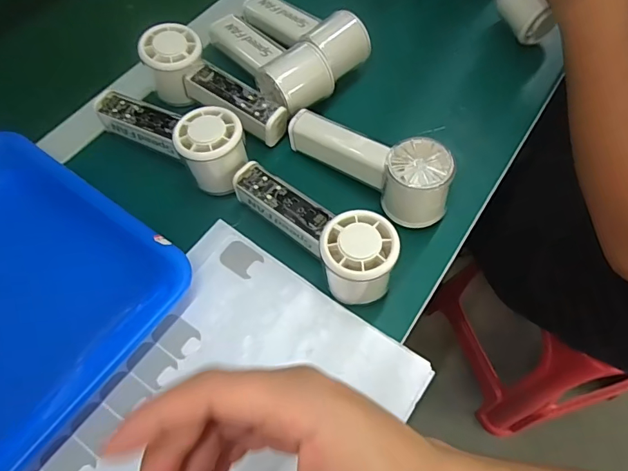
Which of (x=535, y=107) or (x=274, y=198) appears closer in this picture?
(x=274, y=198)

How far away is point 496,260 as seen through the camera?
63.6 cm

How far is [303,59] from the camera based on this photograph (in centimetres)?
41.4

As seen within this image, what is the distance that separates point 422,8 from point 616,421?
983 millimetres

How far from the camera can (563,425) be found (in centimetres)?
98.6

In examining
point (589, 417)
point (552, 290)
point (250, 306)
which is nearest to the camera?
point (250, 306)

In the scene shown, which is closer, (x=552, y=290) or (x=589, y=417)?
(x=552, y=290)

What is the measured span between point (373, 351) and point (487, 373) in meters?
0.673

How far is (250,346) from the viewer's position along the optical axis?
1.115 feet

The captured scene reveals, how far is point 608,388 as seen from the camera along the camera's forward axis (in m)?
0.912

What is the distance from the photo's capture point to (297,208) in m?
0.361

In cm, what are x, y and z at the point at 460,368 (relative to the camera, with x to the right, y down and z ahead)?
(34.0, 30.7, 102.7)

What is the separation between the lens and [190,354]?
1.114ft

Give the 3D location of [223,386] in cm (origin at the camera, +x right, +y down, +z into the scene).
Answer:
(-3.4, 5.7, 16.8)

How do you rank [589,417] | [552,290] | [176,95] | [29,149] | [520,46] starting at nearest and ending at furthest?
[29,149], [176,95], [520,46], [552,290], [589,417]

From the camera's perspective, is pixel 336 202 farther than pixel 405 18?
No

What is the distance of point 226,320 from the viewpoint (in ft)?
1.149

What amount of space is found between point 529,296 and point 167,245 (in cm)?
49.0

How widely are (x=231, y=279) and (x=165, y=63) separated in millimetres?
212

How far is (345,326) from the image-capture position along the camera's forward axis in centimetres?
35.2

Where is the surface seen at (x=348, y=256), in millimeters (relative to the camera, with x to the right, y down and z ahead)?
(25, 15, 319)

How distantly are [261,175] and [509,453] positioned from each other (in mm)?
911

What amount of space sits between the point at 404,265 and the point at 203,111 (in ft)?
0.714
